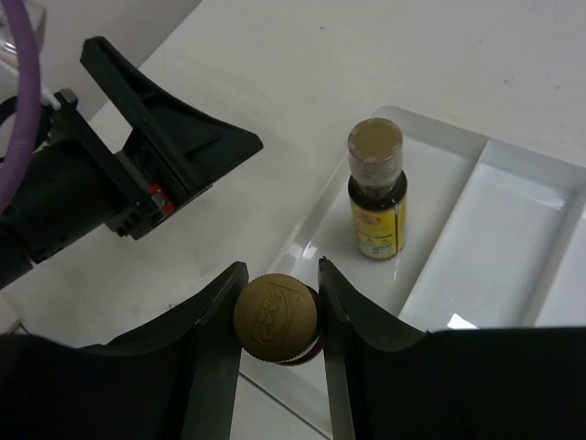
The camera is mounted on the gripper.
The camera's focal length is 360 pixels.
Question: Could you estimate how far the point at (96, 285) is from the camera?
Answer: 0.373 metres

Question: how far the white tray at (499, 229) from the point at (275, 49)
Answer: 0.328 metres

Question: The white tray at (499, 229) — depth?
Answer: 0.299 metres

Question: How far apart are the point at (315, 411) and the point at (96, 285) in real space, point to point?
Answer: 0.256 metres

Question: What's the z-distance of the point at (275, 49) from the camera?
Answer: 0.443 metres

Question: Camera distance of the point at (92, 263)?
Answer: 0.384 metres

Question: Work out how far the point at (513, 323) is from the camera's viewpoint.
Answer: 0.271 metres

